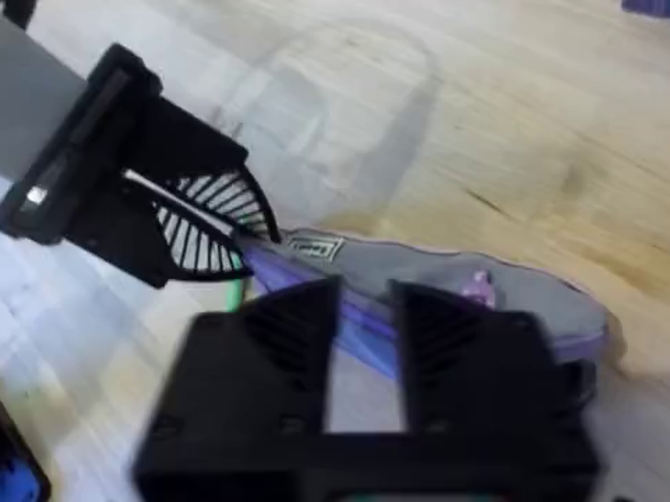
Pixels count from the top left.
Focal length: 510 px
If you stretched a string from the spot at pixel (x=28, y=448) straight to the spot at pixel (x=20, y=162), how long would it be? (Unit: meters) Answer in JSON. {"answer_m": 0.333}
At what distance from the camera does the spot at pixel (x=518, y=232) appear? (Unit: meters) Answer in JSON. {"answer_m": 0.310}
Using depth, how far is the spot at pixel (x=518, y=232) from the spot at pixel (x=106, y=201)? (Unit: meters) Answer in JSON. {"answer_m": 0.232}
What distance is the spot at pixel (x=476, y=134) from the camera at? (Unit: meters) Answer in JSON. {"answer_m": 0.337}
